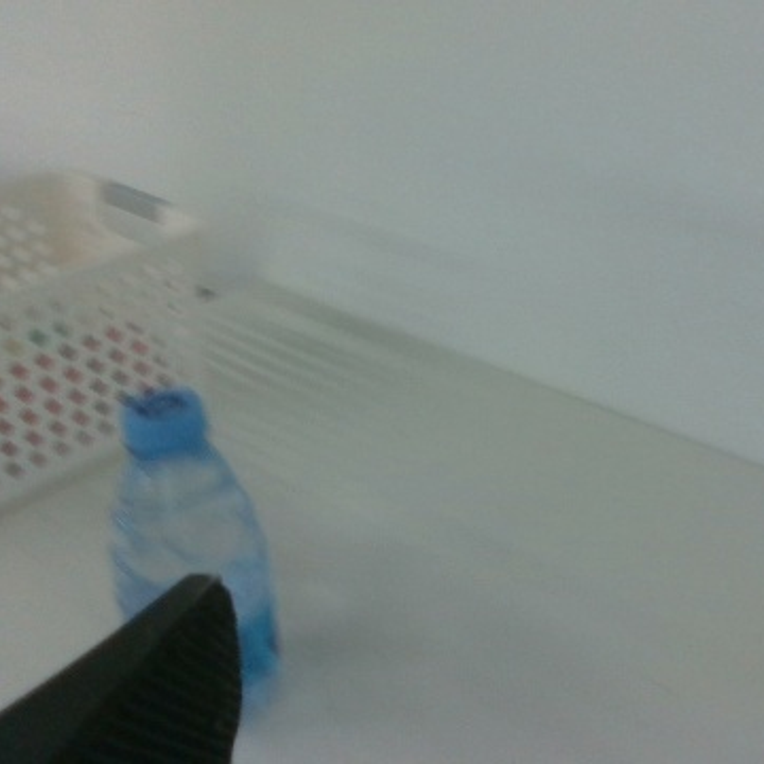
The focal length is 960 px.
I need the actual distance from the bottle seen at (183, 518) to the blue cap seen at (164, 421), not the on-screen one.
Approx. 4.7 cm
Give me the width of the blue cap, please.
Approx. 3.1 cm
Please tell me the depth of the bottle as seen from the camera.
Approx. 40.1 cm
